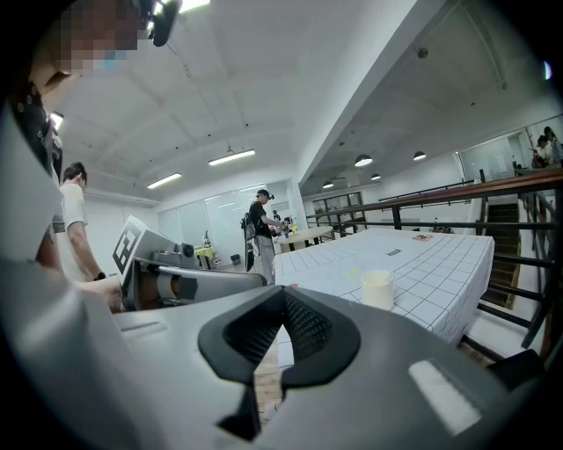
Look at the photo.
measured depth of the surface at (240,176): 4076 mm.
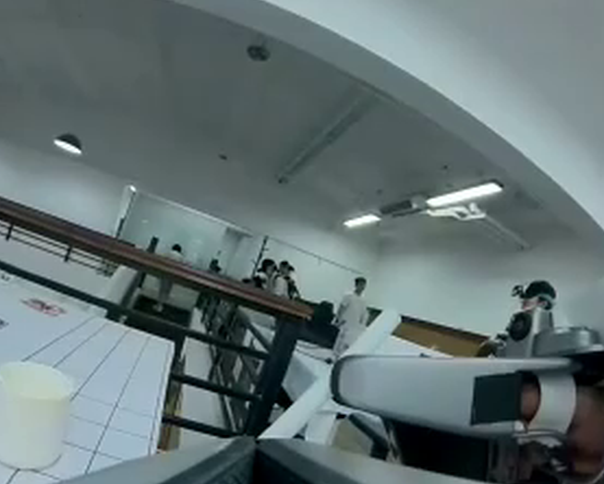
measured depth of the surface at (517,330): 197 mm.
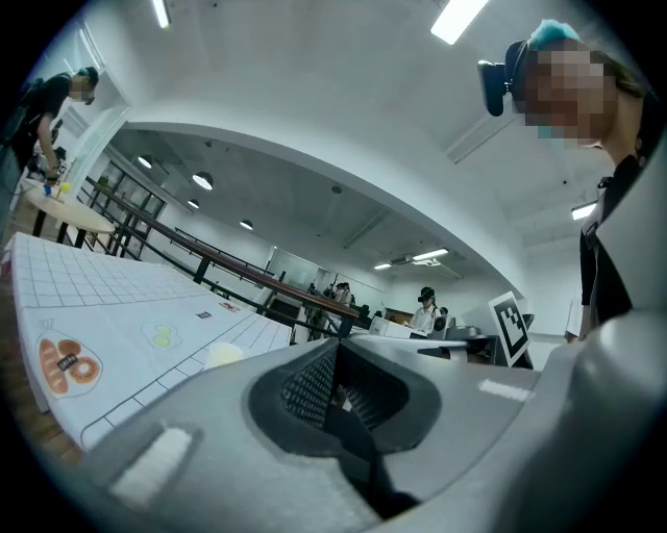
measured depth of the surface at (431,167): 1658 mm.
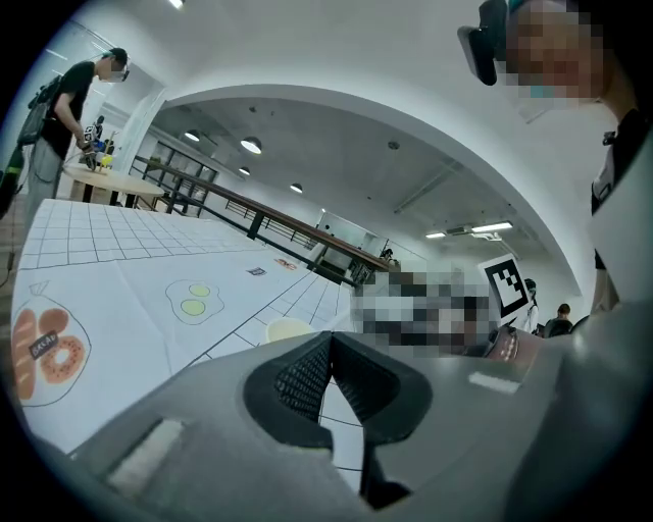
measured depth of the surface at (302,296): 516 mm.
